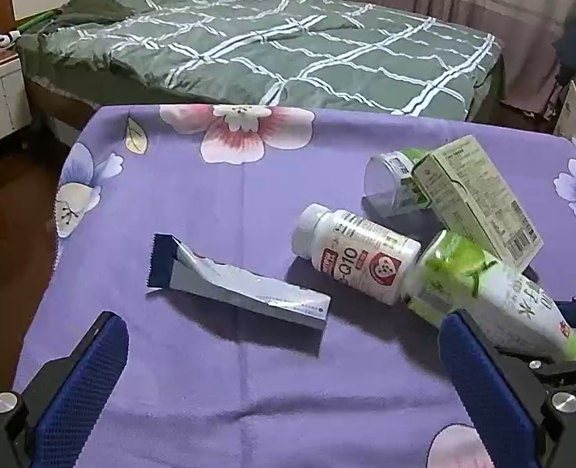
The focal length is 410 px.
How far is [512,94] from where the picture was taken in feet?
8.311

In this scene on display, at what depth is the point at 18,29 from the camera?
146.8cm

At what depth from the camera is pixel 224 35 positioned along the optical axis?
1263 mm

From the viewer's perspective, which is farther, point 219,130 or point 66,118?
point 66,118

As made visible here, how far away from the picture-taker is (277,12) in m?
1.636

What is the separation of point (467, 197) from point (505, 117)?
2.732 metres

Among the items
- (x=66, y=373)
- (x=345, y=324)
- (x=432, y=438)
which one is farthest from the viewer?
(x=345, y=324)

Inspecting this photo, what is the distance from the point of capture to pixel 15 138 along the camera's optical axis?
5.315 feet

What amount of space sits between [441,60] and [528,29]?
168.1 centimetres

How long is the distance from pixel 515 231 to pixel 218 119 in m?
0.309

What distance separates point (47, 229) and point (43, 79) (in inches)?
25.27

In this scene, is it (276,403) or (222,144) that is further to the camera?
(222,144)

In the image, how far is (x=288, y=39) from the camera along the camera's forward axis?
4.253 ft

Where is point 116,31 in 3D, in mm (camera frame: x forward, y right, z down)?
(1294, -645, -755)

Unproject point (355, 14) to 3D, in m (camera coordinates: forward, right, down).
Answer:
(1.772, 0.341, -1.074)

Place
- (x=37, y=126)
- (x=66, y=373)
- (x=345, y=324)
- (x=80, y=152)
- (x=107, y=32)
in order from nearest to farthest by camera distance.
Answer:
(x=66, y=373)
(x=345, y=324)
(x=80, y=152)
(x=107, y=32)
(x=37, y=126)

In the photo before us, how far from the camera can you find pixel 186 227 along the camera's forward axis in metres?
0.314

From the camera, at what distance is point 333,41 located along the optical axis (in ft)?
4.382

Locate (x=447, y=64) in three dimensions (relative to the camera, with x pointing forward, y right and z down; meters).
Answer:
(1.259, 0.567, -0.586)

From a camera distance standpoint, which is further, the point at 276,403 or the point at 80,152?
the point at 80,152

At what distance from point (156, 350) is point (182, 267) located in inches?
2.20

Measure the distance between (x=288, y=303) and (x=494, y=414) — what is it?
6.89 inches

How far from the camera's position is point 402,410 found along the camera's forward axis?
0.214 m
